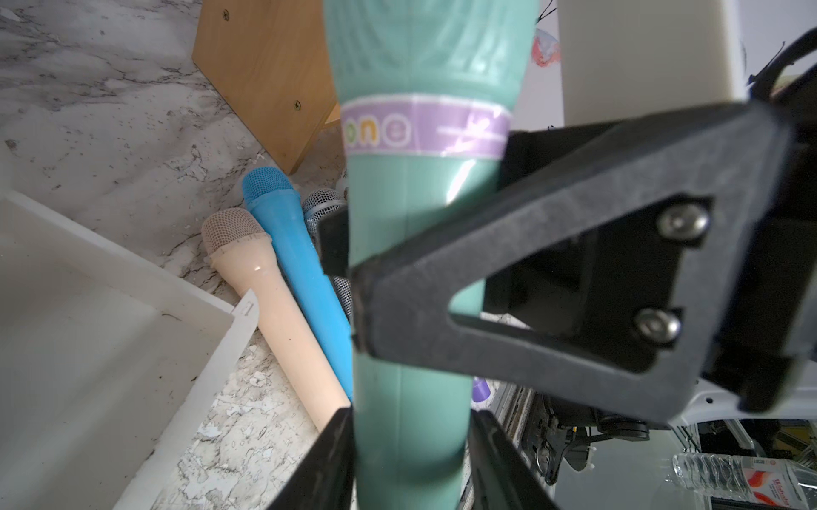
Exercise: find the lateral displacement from the fingertips to the peach microphone seen at 283,318. Use inches.
Answer:
left by 4.0in
Distance the end effector must still advance to come level with the drawer seen at 88,353 in inches?
Answer:
approximately 3.1in
On which side, left or right, of the fingers is the drawer seen at 88,353?
Answer:
left
Compute the distance along the gripper's forward axis from the finger tips to the peach microphone seen at 283,318. Use inches.
Answer:
approximately 4.8in
